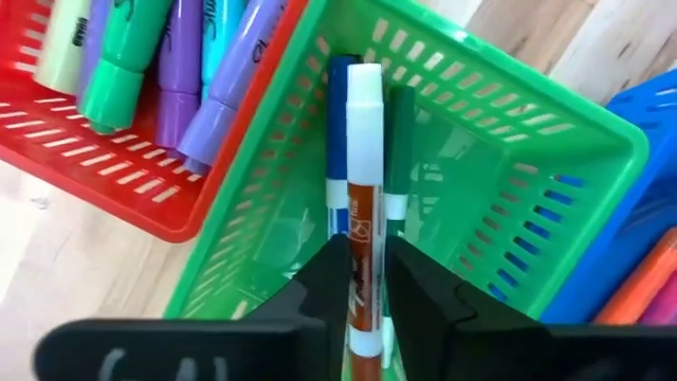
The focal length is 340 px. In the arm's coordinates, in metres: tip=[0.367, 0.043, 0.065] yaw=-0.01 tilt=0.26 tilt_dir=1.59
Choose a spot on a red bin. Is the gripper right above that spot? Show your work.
Red bin: pixel (63, 138)
Where the gripper would land: (373, 253)
Error right in the picture ≈ -0.112 m
Error up in the picture ≈ 0.039 m
Picture right, in the arm's axes = (cos(yaw), sin(yaw)) = (cos(-0.01), sin(-0.01)) = (1.000, -0.010)
Picture up, in the arm's axes = (-sin(yaw), cos(yaw)) = (0.010, 1.000)
Move = error right * picture right + error up * picture up = -0.112 * (1.000, -0.010) + 0.039 * (0.010, 1.000) = (-0.112, 0.040) m
Goal = tip + move = (0.367, 0.043) + (-0.112, 0.040) = (0.255, 0.083) m
Length of the move = sqrt((-0.112)^2 + 0.040^2) = 0.119 m
Lined up (within 0.02 m)? 0.119 >= 0.02, so no
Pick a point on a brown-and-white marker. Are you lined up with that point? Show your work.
Brown-and-white marker: pixel (364, 201)
Where the gripper would land: (373, 253)
Error right in the picture ≈ -0.003 m
Error up in the picture ≈ 0.018 m
Picture right, in the arm's axes = (cos(yaw), sin(yaw)) = (cos(-0.01), sin(-0.01)) = (1.000, -0.010)
Picture up, in the arm's axes = (-sin(yaw), cos(yaw)) = (0.010, 1.000)
Move = error right * picture right + error up * picture up = -0.003 * (1.000, -0.010) + 0.018 * (0.010, 1.000) = (-0.003, 0.018) m
Goal = tip + move = (0.367, 0.043) + (-0.003, 0.018) = (0.364, 0.061) m
Length of the move = sqrt((-0.003)^2 + 0.018^2) = 0.018 m
Lined up (within 0.02 m)? 0.018 < 0.02, so yes
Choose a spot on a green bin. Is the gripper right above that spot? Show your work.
Green bin: pixel (550, 138)
Where the gripper would land: (373, 253)
Error right in the picture ≈ 0.067 m
Error up in the picture ≈ 0.038 m
Picture right, in the arm's axes = (cos(yaw), sin(yaw)) = (cos(-0.01), sin(-0.01)) = (1.000, -0.010)
Picture up, in the arm's axes = (-sin(yaw), cos(yaw)) = (0.010, 1.000)
Move = error right * picture right + error up * picture up = 0.067 * (1.000, -0.010) + 0.038 * (0.010, 1.000) = (0.067, 0.037) m
Goal = tip + move = (0.367, 0.043) + (0.067, 0.037) = (0.434, 0.080) m
Length of the move = sqrt(0.067^2 + 0.037^2) = 0.077 m
Lined up (within 0.02 m)? 0.077 >= 0.02, so no
